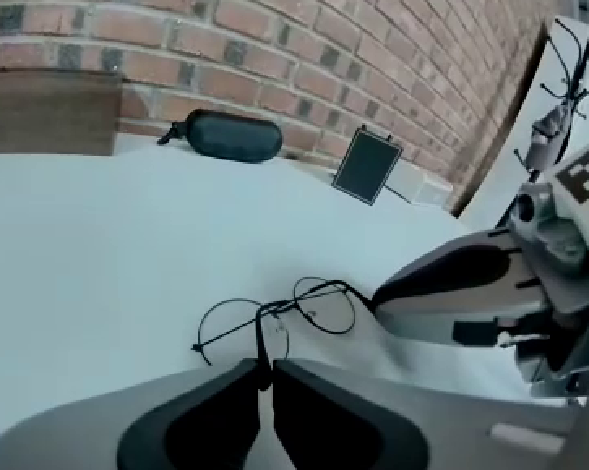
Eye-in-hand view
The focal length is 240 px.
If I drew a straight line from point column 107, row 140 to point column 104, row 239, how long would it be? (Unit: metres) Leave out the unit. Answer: 0.171
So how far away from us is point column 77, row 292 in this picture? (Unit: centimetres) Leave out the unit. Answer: 11.2
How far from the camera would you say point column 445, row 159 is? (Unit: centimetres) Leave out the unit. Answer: 92.5
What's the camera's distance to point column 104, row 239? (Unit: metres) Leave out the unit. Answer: 0.153
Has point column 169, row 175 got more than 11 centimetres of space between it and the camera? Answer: yes
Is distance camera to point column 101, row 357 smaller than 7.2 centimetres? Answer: no
